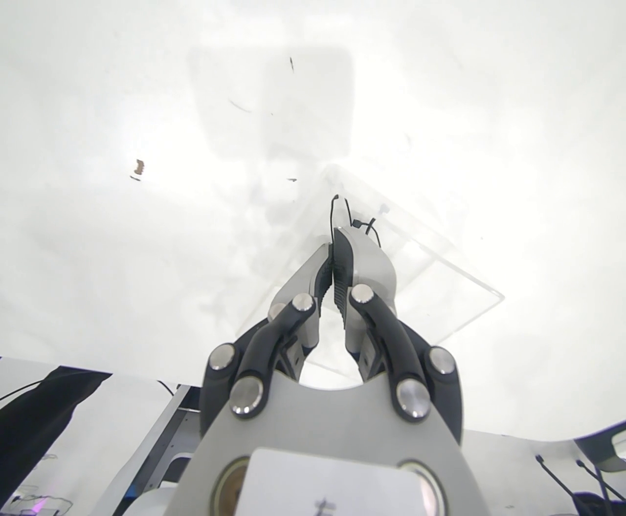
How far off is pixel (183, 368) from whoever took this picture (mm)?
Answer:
198 millimeters
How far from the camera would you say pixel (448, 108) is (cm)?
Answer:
9.7 centimeters
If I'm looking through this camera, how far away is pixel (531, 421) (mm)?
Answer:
254 millimeters
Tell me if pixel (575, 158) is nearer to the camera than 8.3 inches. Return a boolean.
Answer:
true
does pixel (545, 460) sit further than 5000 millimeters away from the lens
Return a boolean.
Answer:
false
